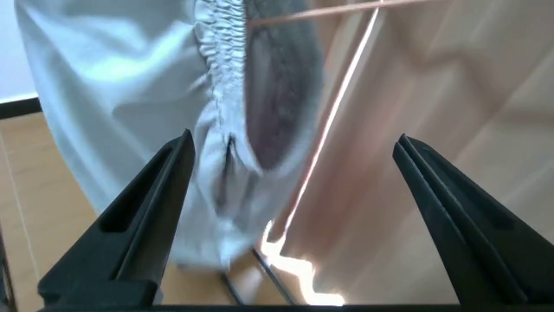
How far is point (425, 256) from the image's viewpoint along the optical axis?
70.0 cm

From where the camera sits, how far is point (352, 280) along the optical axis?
97.2cm

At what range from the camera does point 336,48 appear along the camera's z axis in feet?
2.049

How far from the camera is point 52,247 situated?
1.190m

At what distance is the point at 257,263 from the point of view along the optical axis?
1.163 metres

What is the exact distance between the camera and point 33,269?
3.660 ft

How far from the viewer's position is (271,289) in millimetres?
1104

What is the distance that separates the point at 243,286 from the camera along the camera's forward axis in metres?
1.099

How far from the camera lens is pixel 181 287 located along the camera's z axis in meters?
1.065
